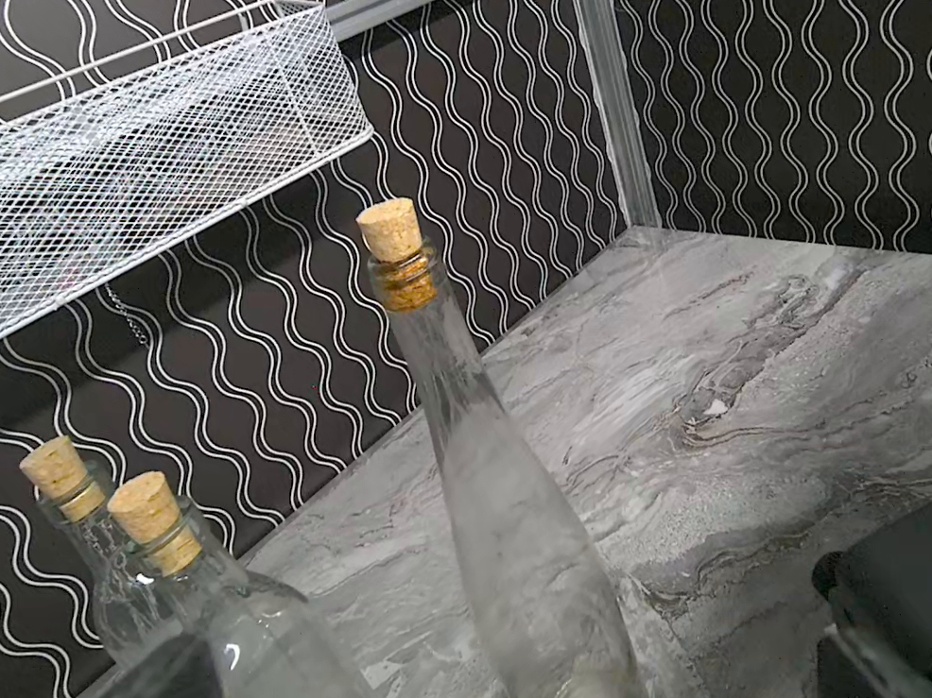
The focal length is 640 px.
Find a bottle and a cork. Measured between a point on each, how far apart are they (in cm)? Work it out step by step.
Bottle: at (532, 571), depth ≈ 29.5 cm
Cork: at (54, 469), depth ≈ 30.6 cm
Difference in the image plane ≈ 23.4 cm
Depth difference = 30.6 − 29.5 = 1.1 cm
Distance = √(difference in the image plane² + depth difference²) = √(23.4² + 1.1²) = 23.4 cm
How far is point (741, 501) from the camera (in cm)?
50.5
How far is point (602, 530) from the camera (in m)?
0.525
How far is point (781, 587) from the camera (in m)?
0.437
